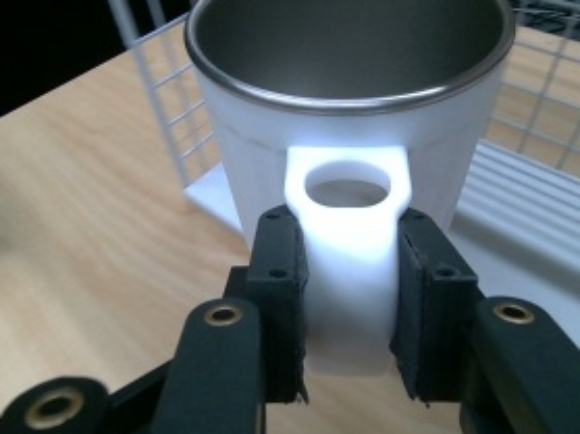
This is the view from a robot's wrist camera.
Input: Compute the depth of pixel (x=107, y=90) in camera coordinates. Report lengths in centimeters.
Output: Around 40.6cm.
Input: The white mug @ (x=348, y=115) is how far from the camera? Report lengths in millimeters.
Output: Approximately 92mm.
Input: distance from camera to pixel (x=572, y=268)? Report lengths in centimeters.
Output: 22.9cm.
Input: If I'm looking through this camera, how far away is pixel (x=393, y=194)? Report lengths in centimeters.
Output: Around 8.9cm.
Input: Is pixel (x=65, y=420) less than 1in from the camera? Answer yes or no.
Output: No
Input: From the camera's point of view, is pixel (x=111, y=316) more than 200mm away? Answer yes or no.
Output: Yes
